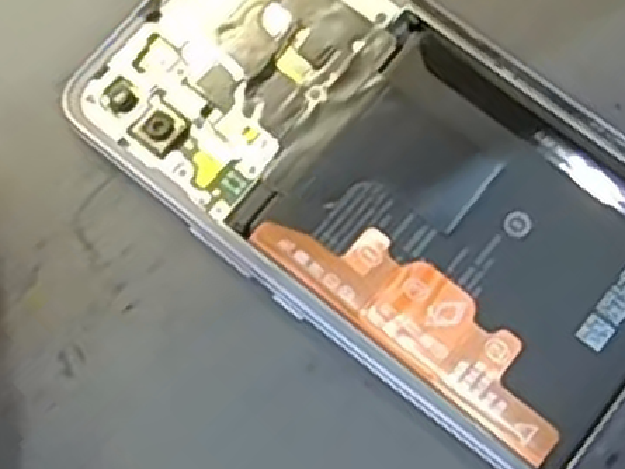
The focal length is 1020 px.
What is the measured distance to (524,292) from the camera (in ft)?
0.69

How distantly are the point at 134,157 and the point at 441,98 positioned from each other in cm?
6.9

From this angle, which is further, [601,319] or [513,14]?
[513,14]

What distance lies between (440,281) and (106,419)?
3.03 inches

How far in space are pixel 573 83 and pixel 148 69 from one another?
0.318ft

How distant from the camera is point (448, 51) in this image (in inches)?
8.97

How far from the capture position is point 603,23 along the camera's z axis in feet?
0.77

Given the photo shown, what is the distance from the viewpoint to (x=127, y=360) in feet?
0.75

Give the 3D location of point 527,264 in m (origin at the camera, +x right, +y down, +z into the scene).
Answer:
(0.045, 0.006, 0.214)

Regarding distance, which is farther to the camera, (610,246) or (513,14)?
(513,14)

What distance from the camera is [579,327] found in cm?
20.8

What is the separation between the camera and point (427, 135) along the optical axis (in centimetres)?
22.3

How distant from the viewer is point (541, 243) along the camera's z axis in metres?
0.21

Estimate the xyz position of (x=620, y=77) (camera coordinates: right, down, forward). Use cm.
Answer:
(7.1, -3.6, 22.9)

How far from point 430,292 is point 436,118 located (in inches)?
1.55

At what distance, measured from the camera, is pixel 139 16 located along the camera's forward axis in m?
0.24

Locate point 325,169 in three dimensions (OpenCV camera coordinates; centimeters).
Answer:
(0.3, -1.4, 22.5)

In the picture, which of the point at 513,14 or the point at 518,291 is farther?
the point at 513,14

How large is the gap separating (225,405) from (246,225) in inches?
1.53

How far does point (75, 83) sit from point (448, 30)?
3.35 inches

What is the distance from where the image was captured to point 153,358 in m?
0.23
